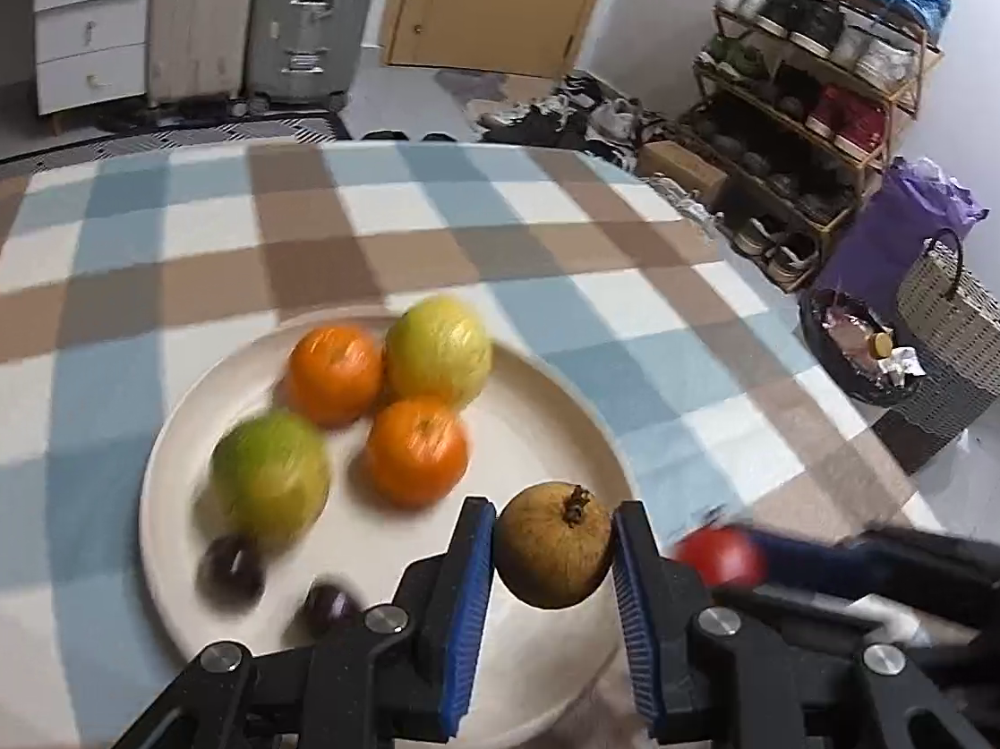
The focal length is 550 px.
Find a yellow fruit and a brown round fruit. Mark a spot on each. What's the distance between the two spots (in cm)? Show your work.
Yellow fruit: at (438, 351), depth ≈ 22.4 cm
Brown round fruit: at (554, 546), depth ≈ 11.0 cm
Gap across the image ≈ 6.5 cm
Depth gap = 22.4 - 11.0 = 11.4 cm
Distance = sqrt(gap across the image^2 + depth gap^2) = sqrt(6.5^2 + 11.4^2) = 13.1 cm
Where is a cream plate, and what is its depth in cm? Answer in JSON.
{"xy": [550, 394], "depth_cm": 26.1}
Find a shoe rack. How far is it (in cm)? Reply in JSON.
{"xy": [816, 80], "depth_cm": 132.5}
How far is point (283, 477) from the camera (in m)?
0.159
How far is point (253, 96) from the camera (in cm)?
127.5
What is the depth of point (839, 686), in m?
0.068
